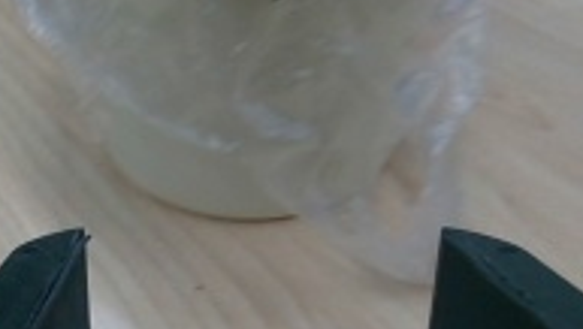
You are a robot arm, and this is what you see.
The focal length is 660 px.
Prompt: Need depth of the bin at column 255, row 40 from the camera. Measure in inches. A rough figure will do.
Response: 7 in.

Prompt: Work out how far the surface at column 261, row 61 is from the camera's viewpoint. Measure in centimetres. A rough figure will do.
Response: 18 cm.

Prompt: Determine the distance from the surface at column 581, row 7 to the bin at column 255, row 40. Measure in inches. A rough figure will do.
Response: 10 in.

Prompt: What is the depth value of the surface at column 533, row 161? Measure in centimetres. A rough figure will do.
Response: 28 cm.

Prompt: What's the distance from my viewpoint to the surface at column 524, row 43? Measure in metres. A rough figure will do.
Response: 0.35 m.

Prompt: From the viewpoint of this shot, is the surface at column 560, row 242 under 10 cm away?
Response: No.

